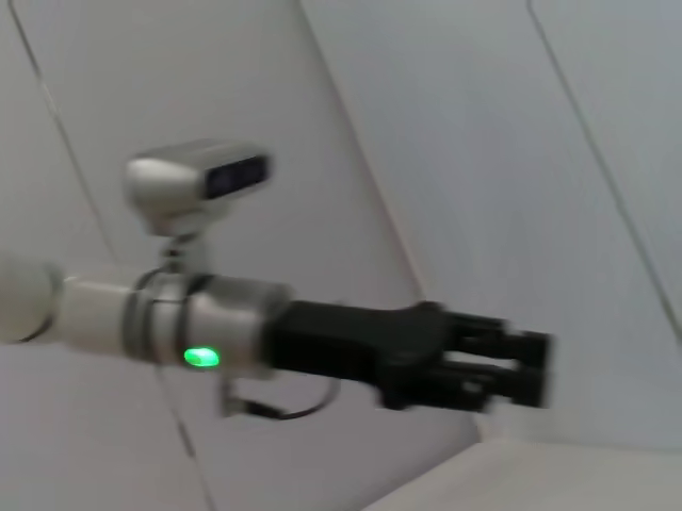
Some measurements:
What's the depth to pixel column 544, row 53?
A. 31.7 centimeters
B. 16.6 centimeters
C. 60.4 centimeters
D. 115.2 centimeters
C. 60.4 centimeters

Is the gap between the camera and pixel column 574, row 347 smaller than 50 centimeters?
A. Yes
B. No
B. No

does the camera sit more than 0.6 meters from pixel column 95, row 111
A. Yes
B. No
A. Yes

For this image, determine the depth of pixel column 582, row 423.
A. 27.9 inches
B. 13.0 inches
A. 27.9 inches

